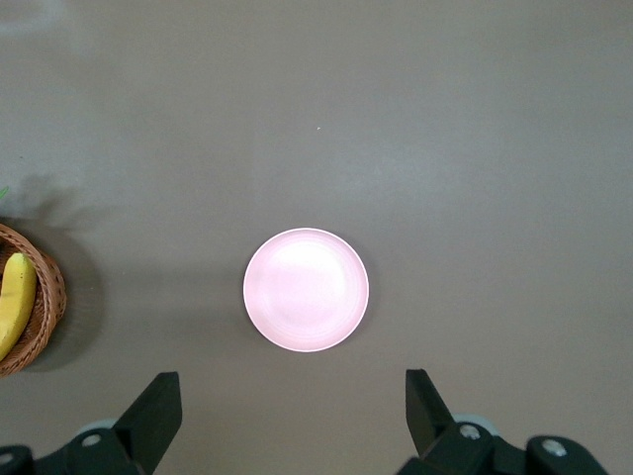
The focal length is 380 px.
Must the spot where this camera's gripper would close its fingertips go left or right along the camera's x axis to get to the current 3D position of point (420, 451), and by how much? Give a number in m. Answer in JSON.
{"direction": "right", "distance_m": 0.046}

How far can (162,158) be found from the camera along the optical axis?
2.015ft

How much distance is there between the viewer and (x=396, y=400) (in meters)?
0.634

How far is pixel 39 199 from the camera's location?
0.621 meters

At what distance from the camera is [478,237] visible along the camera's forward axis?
61.5 centimetres

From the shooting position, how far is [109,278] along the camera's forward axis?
0.628 metres

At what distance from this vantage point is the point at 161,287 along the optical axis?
628 millimetres

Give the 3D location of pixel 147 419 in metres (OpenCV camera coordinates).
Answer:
(-0.054, 0.057, 0.121)

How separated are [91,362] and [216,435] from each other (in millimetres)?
243

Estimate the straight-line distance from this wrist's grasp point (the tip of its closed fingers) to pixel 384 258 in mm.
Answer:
471

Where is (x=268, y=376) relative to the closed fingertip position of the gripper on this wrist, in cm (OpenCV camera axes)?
(-7.3, 16.9, 47.2)

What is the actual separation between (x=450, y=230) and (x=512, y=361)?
0.243 m

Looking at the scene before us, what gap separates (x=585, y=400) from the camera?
2.067 feet

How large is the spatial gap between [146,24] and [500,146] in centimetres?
59.5

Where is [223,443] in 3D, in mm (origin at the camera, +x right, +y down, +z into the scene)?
(-163, 347, 645)

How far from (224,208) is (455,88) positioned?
0.414 meters

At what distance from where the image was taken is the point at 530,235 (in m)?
0.613

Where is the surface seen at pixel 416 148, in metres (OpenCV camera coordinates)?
(0.155, -0.143, 0.607)

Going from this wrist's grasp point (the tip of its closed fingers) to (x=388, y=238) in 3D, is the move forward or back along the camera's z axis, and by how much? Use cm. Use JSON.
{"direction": "forward", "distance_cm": 45.3}

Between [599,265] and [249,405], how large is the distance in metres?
0.619

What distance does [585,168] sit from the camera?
605 mm

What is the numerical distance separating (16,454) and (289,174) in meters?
0.540
